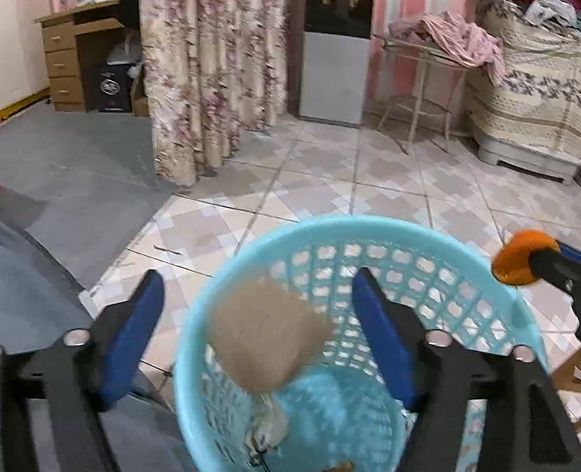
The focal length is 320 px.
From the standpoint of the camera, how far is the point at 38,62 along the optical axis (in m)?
1.82

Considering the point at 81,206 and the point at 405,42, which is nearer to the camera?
the point at 81,206

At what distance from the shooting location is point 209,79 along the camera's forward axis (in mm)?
953

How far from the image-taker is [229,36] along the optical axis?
0.96m

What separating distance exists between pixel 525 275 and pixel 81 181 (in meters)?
1.44

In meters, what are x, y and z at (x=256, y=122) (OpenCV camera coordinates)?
(-0.148, -0.509, 1.382)

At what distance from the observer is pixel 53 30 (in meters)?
1.35

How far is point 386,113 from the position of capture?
63.32 inches

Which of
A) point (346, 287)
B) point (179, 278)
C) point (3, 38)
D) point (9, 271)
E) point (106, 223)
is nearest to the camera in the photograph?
point (9, 271)

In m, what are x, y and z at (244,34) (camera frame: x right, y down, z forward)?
(-0.164, -0.775, 1.063)

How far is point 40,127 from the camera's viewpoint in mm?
1566

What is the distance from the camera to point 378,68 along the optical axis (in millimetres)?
1678

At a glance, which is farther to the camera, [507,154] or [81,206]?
[507,154]

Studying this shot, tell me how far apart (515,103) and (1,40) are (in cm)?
347.2

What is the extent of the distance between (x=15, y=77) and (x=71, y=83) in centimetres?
79.3

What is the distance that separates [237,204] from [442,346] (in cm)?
105.0

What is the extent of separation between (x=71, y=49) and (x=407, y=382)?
7.542 feet

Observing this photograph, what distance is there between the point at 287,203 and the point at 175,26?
684 mm

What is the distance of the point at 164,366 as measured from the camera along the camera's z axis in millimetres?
638

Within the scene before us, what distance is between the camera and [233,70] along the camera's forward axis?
106.5 cm

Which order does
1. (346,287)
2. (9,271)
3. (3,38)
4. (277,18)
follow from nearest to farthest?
(9,271) → (346,287) → (277,18) → (3,38)

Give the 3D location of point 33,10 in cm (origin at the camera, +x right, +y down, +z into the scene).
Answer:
(-211.5, -181.2, 152.2)
